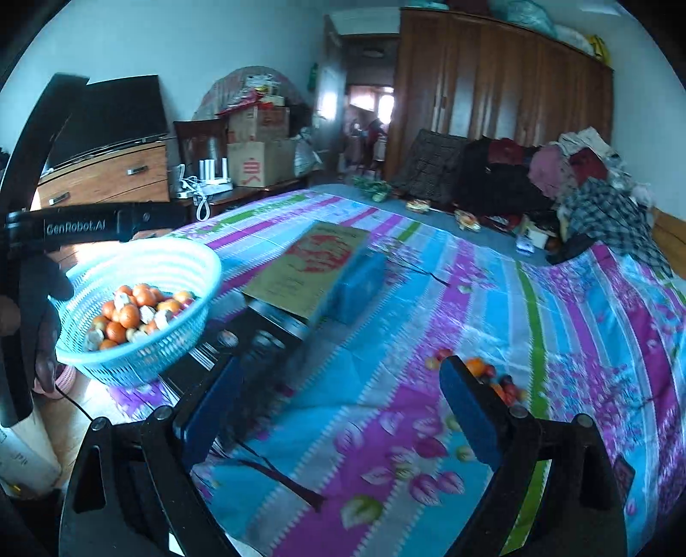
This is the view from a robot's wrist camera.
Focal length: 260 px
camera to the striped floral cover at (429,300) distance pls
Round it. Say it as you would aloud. Twenty-three inches.
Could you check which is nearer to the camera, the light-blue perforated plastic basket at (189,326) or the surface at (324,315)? The light-blue perforated plastic basket at (189,326).
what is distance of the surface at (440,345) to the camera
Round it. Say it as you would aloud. Eighteen inches.
